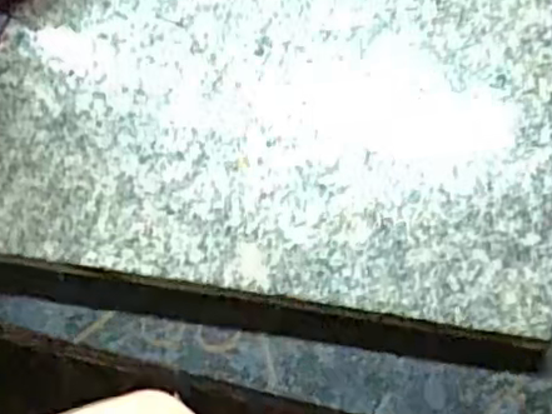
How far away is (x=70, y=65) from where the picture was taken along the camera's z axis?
36.9 cm

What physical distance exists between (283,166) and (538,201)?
112 mm

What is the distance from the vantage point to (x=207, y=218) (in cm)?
33.8

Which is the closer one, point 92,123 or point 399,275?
point 399,275

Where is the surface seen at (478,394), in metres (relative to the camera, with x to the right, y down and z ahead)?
(0.084, 0.077, 0.324)

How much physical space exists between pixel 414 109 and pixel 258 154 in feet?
0.246

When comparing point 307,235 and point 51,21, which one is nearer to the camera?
point 307,235

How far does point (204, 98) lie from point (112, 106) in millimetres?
44

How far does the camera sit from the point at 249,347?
0.338 meters

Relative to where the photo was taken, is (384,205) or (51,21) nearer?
(384,205)

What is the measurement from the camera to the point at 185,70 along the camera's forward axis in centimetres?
36.6

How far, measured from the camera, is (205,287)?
0.328 meters

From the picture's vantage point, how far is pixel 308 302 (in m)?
0.323

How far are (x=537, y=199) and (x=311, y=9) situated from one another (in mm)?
141

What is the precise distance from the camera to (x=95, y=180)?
347mm

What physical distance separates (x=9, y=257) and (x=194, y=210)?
8.4cm

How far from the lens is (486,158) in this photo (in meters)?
0.341

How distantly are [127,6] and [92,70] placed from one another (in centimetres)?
3.9

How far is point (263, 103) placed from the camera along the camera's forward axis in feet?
1.173

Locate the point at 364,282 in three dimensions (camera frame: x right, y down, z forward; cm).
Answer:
(3.7, 3.1, 32.3)

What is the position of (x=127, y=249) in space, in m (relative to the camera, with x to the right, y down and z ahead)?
(-0.065, 0.018, 0.335)
